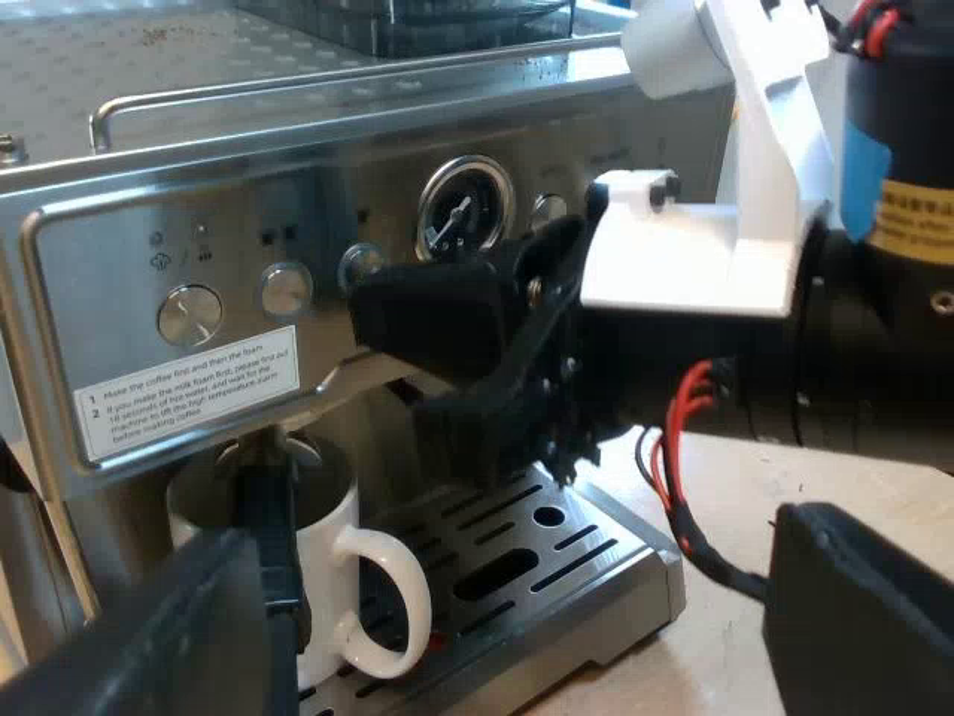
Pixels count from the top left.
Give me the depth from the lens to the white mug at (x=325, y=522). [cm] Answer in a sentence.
The camera sees the white mug at (x=325, y=522) at a depth of 37.4 centimeters.
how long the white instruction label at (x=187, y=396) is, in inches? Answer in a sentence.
The estimated length of the white instruction label at (x=187, y=396) is 2.7 inches.
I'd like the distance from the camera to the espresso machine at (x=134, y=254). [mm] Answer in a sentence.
In this image, the depth of the espresso machine at (x=134, y=254) is roughly 245 millimeters.
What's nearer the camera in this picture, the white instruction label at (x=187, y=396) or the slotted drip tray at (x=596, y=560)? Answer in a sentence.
Of the white instruction label at (x=187, y=396) and the slotted drip tray at (x=596, y=560), the shallower in depth is the white instruction label.
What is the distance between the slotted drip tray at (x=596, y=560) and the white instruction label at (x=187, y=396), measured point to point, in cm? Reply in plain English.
Straight-line distance, the slotted drip tray at (x=596, y=560) to the white instruction label at (x=187, y=396): 28.5 centimeters.
